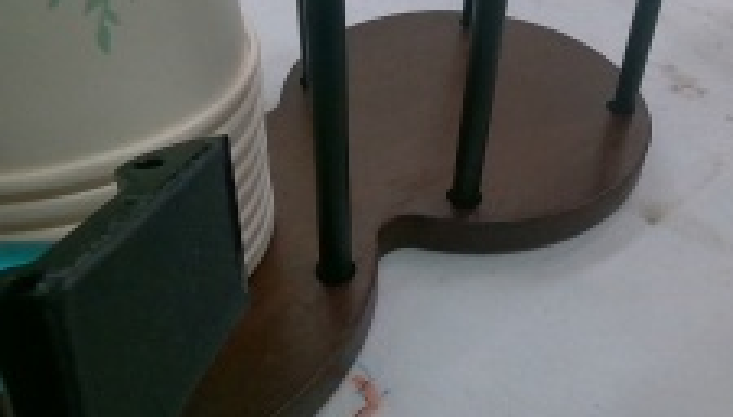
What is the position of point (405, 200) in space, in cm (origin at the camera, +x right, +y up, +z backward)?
(1.0, 0.2, -17.3)

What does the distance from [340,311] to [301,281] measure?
11 millimetres

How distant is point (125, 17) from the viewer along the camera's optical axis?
10.6cm

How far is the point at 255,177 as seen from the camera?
14.4cm

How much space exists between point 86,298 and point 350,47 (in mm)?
170

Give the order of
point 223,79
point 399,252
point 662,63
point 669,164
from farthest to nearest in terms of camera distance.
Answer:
1. point 662,63
2. point 669,164
3. point 399,252
4. point 223,79

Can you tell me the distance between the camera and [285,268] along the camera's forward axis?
0.157 metres

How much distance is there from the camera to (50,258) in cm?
7.0

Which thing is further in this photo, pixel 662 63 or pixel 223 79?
pixel 662 63

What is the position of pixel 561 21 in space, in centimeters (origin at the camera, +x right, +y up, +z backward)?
(7.6, 7.3, -26.5)

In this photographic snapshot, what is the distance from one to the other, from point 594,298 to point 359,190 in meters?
0.062

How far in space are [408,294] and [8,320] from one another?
106 millimetres

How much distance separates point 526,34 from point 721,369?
0.431ft

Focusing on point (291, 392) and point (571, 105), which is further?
point (571, 105)

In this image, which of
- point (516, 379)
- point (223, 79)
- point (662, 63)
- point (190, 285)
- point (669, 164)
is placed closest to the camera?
point (190, 285)

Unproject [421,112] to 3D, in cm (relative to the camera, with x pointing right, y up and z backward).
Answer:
(1.6, 2.7, -20.0)

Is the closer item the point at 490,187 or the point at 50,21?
the point at 50,21

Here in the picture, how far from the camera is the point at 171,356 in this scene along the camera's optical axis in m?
0.082

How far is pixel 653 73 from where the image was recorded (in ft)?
0.777

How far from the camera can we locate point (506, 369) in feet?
0.484

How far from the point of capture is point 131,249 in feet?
0.244

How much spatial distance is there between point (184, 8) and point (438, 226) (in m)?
0.081

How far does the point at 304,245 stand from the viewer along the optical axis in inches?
6.39
